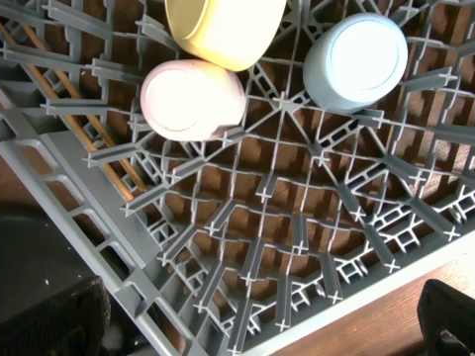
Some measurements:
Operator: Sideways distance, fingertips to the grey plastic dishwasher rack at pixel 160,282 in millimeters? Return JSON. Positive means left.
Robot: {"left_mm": 103}
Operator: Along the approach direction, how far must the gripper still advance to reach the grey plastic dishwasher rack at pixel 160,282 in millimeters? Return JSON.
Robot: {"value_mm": 186}
